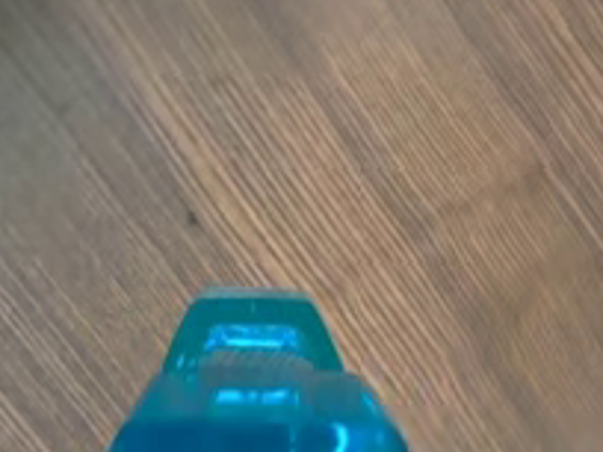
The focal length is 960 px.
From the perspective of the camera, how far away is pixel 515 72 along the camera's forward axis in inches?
12.58

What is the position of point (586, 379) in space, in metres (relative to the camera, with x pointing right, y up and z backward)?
(0.097, -0.052, -0.325)

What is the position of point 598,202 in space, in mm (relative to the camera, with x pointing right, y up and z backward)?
(98, 7, -325)

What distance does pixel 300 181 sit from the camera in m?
0.309

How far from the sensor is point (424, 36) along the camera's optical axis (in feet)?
1.032

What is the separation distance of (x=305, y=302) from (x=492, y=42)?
10.4cm

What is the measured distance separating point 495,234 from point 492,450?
0.073 metres

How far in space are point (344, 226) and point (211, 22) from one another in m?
0.076

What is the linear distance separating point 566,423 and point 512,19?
13.5cm

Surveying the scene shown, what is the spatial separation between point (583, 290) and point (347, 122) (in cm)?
9.8

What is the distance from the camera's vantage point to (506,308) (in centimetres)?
32.0

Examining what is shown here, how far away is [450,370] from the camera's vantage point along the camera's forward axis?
1.043 ft

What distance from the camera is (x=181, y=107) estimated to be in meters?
0.303

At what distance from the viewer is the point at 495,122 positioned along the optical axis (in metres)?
0.319

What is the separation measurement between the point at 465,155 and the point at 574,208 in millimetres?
42

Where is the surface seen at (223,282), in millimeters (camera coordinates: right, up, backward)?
(-25, -18, -306)

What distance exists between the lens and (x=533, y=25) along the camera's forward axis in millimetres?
320

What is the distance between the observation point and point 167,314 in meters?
0.304
